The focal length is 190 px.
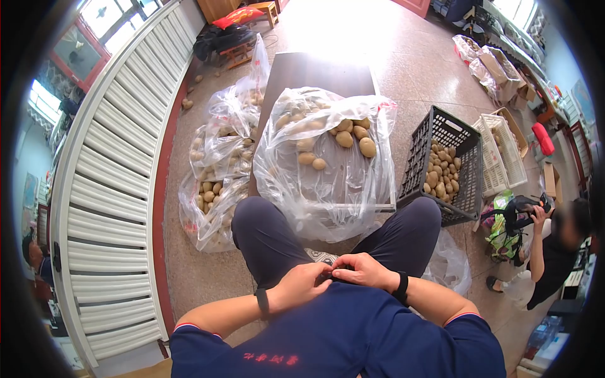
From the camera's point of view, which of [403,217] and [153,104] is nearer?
[403,217]

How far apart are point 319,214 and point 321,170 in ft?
0.507

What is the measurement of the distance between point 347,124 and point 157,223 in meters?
1.068

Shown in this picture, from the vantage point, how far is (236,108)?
0.895 metres

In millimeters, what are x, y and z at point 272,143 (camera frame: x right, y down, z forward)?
(-118, -156, 599)

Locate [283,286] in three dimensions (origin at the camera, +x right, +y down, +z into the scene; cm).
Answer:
(-5.2, 19.0, 35.5)

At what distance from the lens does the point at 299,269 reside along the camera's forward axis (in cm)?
36.9

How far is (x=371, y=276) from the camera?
0.357 meters

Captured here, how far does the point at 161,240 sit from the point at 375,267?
43.17 inches

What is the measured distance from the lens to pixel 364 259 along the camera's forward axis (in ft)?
1.247

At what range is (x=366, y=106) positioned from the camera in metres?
0.564

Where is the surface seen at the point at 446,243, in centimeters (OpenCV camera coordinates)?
(68.8, 25.5, 76.7)

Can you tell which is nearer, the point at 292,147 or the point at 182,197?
the point at 292,147

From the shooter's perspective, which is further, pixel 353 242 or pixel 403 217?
pixel 353 242

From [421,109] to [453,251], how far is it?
871 mm

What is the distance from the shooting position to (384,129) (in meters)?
0.692

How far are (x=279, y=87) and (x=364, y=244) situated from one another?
76.5 cm

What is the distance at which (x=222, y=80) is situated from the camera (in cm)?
117.8

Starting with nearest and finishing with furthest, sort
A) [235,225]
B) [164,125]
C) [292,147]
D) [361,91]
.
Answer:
[235,225]
[292,147]
[361,91]
[164,125]

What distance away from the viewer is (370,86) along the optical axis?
783 millimetres

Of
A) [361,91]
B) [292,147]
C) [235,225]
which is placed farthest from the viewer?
[361,91]

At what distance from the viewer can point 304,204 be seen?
639 millimetres

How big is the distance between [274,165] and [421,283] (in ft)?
1.849
